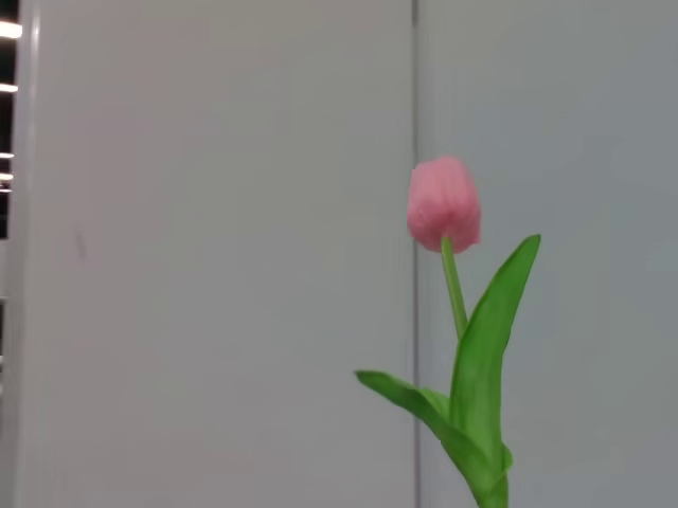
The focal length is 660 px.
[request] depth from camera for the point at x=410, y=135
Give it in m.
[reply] Roughly 0.683m.
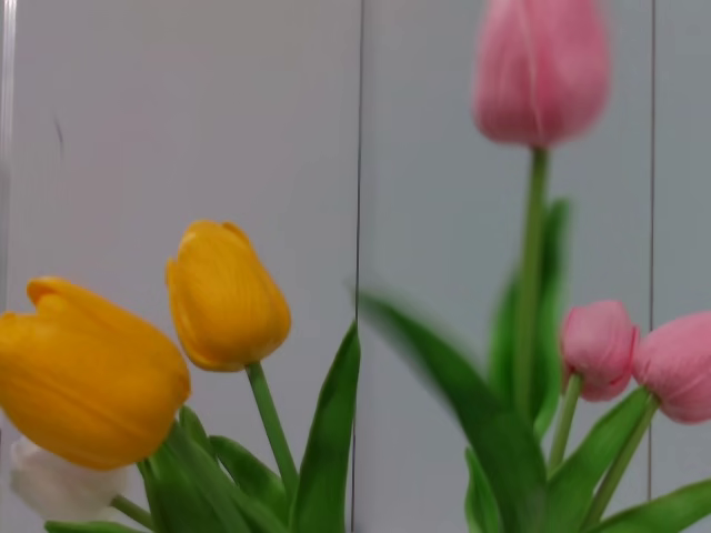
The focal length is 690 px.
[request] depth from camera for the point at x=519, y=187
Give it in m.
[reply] Roughly 0.637m.
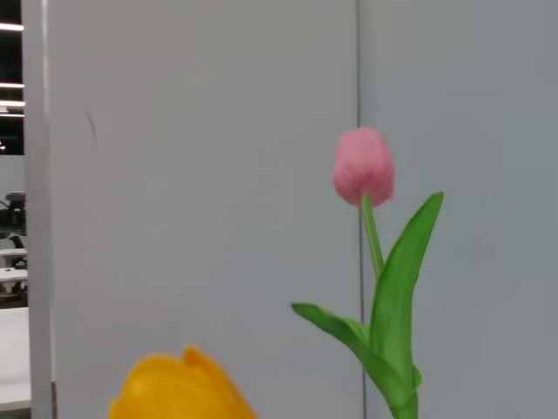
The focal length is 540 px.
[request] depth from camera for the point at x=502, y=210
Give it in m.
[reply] Roughly 0.511m.
